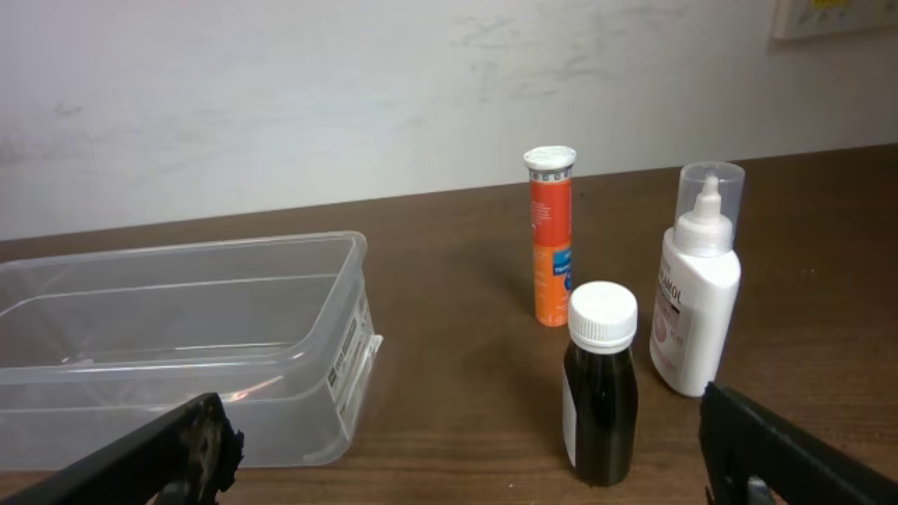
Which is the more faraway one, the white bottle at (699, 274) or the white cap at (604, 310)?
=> The white bottle
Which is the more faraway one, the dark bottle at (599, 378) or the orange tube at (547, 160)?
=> The orange tube
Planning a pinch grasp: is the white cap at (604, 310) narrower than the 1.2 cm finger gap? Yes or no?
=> No
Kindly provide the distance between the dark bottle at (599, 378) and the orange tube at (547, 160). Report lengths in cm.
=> 14.4 cm
